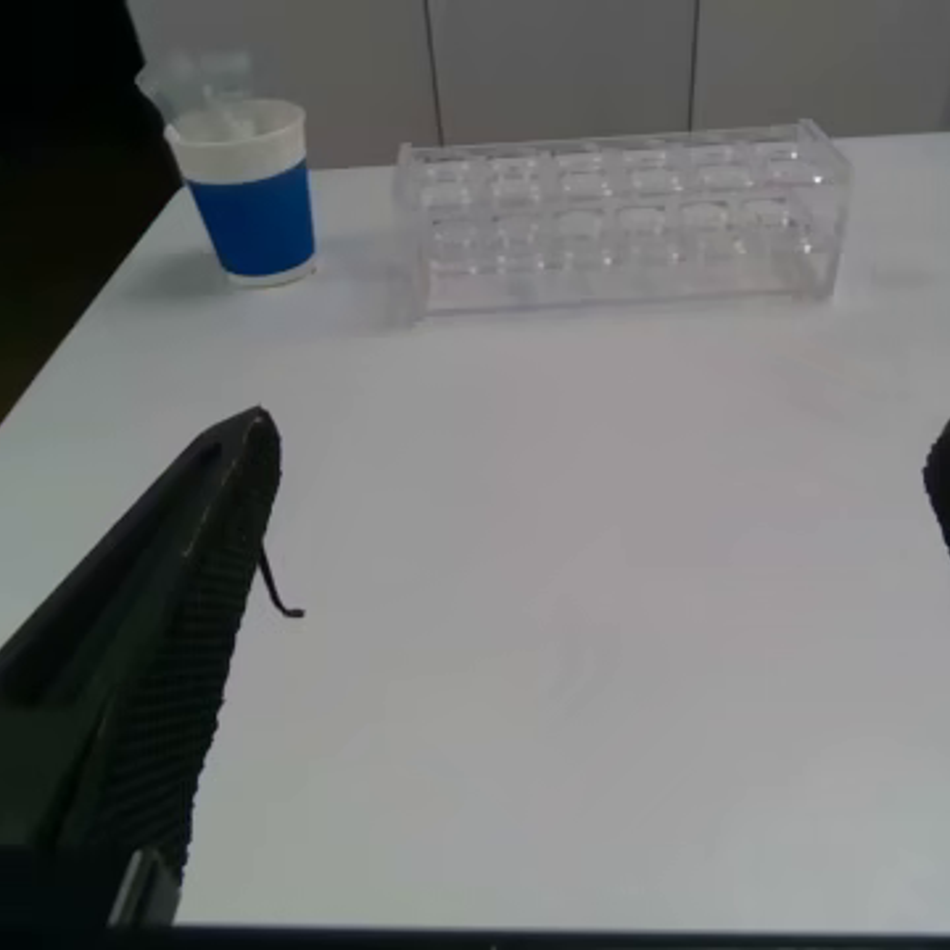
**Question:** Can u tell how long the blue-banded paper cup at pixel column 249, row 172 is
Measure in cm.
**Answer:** 10.2 centimeters

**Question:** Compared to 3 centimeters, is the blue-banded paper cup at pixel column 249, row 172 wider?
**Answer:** Yes

